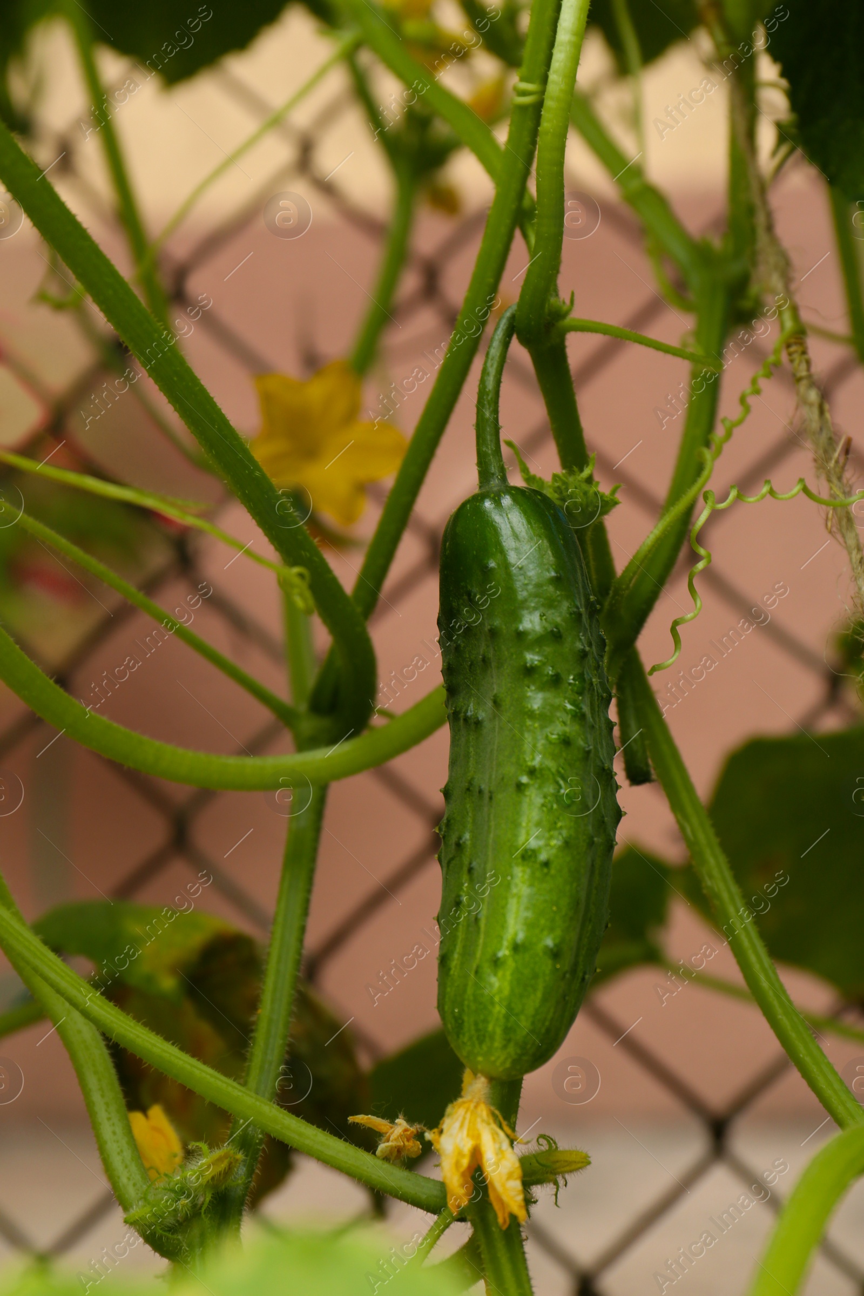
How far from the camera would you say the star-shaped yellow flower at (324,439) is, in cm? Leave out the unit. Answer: 38
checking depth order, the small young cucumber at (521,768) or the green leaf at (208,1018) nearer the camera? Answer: small young cucumber
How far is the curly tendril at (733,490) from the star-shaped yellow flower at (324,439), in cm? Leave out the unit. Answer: 12
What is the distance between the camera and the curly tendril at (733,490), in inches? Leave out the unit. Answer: 11
